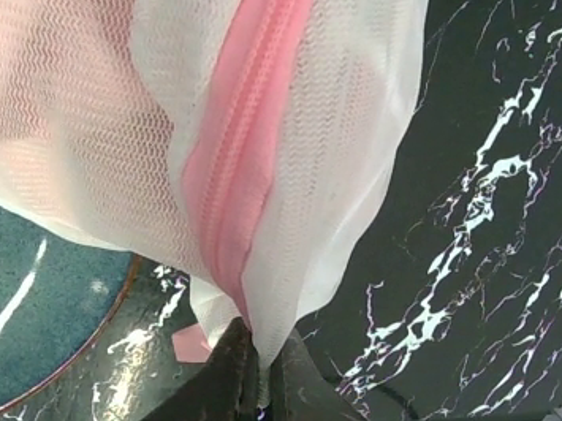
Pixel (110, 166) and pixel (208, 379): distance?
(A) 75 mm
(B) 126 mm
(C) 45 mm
A
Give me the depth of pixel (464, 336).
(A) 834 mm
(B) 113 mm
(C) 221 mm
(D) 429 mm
D
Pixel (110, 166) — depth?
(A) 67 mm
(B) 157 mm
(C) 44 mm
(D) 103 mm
B
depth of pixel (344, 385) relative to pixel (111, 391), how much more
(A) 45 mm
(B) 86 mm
B
